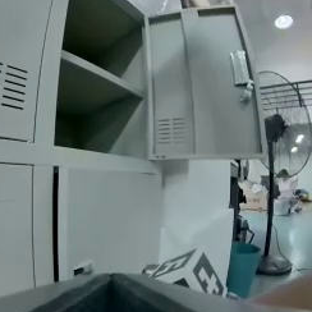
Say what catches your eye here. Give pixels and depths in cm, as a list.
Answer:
- standing fan (270, 131): 145.6 cm

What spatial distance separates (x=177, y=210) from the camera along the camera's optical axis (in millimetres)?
471

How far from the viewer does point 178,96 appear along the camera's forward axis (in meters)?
0.468

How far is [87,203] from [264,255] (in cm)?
156.6

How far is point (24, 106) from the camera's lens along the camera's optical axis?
8.33 inches

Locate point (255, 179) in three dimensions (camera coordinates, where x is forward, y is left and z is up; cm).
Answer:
(448.8, -234.5, -50.6)

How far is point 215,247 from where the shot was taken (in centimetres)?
61.2

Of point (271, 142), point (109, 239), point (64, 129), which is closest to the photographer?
point (109, 239)

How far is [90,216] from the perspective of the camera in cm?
28.5

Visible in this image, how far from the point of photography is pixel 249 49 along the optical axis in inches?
17.69

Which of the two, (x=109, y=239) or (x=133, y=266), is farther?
(x=133, y=266)

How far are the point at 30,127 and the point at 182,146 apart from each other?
0.319 m

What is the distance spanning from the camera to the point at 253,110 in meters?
0.428

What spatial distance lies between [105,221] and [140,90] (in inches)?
14.57

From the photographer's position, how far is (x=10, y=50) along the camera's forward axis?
0.647 feet

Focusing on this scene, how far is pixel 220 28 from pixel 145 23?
200 millimetres

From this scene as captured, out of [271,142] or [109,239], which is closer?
[109,239]

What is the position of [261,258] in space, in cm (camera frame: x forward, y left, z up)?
(127.2, -80.7, -71.7)
